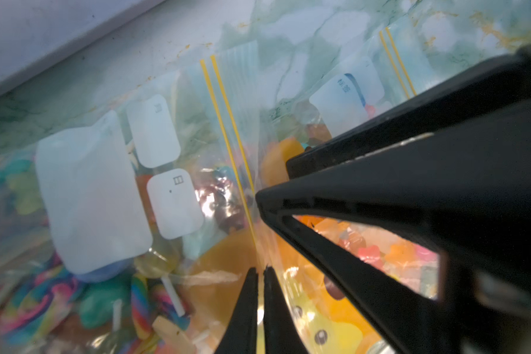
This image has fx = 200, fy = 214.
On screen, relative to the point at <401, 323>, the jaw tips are higher.
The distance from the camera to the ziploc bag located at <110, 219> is 8.1 centimeters.
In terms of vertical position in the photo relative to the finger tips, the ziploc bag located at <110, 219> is further up.
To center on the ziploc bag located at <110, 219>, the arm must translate left.
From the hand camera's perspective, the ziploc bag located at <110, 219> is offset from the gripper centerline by 3.4 centimeters up.
